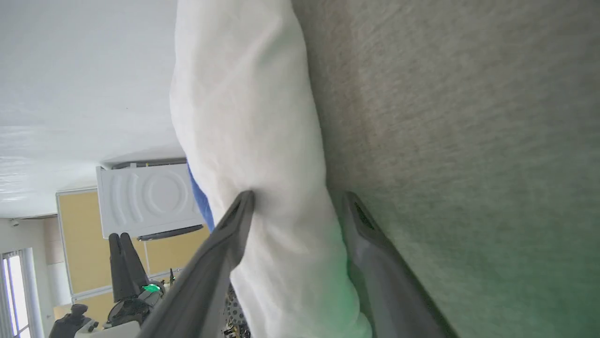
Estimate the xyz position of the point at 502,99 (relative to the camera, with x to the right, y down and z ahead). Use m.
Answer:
(0.054, -0.018, 0.059)

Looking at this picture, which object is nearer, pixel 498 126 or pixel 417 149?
pixel 498 126

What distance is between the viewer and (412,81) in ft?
0.258

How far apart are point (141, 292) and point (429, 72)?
366 millimetres

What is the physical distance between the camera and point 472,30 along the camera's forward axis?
0.203 ft

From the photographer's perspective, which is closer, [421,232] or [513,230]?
[513,230]

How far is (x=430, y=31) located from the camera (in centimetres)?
7.1

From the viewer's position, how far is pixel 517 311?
0.064 metres

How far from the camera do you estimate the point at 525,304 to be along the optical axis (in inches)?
2.45

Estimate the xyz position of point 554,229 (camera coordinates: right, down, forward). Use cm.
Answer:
(6.4, 1.5, 5.4)

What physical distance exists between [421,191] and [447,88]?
36mm

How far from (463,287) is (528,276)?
0.021 m

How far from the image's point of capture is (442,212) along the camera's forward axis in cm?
7.9

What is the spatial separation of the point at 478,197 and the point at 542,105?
29 millimetres

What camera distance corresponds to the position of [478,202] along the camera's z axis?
6.9 centimetres

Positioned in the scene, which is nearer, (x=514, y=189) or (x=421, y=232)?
(x=514, y=189)

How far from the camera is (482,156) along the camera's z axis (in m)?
0.065

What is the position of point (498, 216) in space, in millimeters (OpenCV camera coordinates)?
(58, 14, 65)

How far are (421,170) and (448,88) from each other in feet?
0.093

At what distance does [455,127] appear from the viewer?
7.0 centimetres
